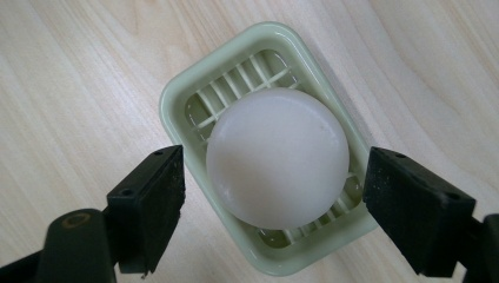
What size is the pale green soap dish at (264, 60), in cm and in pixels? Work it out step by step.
Real span ~ 12.1 cm
Edge pixels: (213, 53), (336, 249)
Apparent span = sqrt((336 - 213)**2 + (249 - 53)**2) = 231 px
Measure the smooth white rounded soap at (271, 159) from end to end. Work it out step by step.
Real span ~ 6.3 cm
Edge pixels: (207, 159), (348, 159)
Apparent span = 348 - 207 = 141 px
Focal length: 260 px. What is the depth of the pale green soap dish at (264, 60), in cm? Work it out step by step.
Depth = focal length * real span / apparent span = 260 * 12.1 / 231 = 13.6 cm
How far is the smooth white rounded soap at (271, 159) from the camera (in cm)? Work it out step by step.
Depth = focal length * real span / apparent span = 260 * 6.3 / 141 = 11.6 cm
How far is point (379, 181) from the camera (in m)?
0.088
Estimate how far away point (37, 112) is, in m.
0.175
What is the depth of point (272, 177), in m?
0.112
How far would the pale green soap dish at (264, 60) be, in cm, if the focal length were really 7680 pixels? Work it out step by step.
Depth = focal length * real span / apparent span = 7680 * 12.1 / 231 = 402.3 cm
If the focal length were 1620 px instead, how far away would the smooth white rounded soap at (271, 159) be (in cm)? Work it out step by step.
Depth = focal length * real span / apparent span = 1620 * 6.3 / 141 = 72.4 cm
